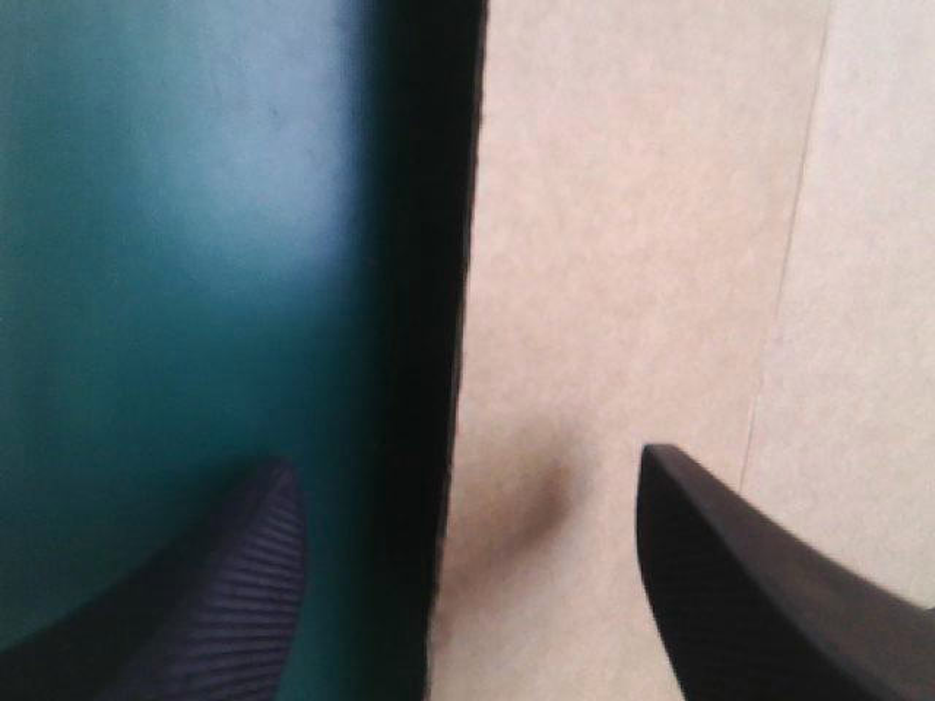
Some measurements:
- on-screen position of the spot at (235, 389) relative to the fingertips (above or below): above
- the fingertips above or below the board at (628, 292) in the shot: below
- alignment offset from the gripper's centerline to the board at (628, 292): 3.0 centimetres to the right, 2.7 centimetres up
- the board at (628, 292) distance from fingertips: 5.0 centimetres
